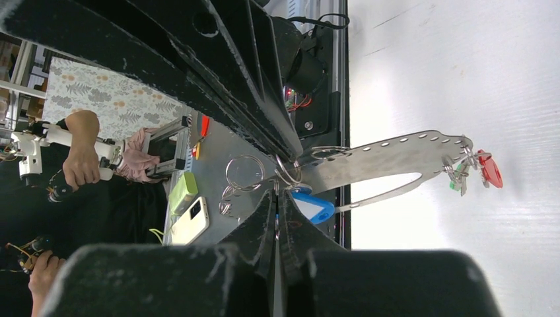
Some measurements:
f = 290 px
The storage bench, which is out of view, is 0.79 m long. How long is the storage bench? 0.79 m
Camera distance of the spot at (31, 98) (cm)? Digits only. 230.7
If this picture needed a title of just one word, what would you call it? Gripper
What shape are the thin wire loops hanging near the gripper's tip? Round
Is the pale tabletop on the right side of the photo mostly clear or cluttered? It is mostly clear.
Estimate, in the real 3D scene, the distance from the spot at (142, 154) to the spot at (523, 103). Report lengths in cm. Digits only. 96.2
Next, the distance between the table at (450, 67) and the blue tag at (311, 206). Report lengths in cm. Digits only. 27.2
